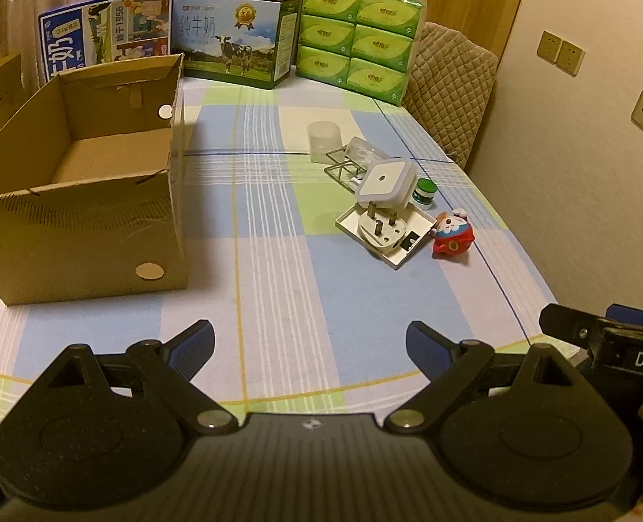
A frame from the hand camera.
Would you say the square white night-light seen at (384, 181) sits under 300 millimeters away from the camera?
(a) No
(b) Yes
a
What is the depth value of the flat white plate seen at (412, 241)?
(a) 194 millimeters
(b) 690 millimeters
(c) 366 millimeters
c
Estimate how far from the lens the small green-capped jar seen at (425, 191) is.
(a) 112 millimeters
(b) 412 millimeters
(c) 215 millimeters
b
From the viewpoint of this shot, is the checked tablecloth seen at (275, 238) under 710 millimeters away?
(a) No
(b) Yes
b
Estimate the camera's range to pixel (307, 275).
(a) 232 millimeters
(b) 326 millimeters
b
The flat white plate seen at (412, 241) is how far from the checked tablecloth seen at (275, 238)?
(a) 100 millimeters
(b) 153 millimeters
b
